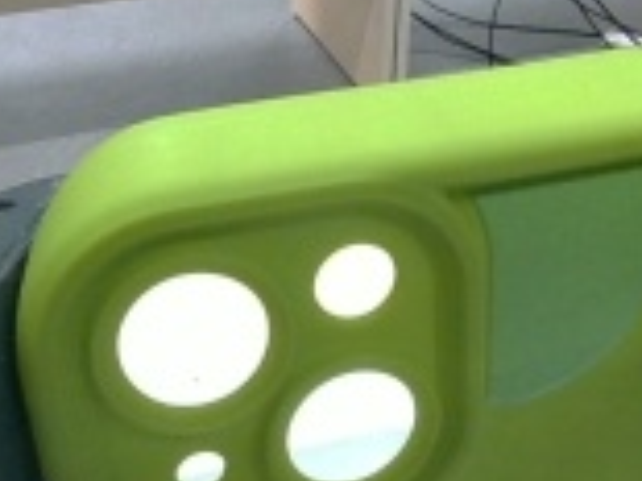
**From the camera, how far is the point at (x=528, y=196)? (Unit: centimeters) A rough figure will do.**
About 8 centimeters from the camera.

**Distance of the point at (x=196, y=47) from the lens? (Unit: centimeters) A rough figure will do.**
Around 214 centimeters.

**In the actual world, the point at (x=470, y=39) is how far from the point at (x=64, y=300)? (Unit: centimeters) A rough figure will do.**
Around 209 centimeters, point to point.

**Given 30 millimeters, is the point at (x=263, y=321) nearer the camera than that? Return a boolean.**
false

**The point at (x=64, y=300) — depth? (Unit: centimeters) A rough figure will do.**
Its depth is about 8 centimeters.

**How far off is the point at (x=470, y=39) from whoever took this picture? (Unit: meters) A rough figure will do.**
I'd estimate 2.08 meters.

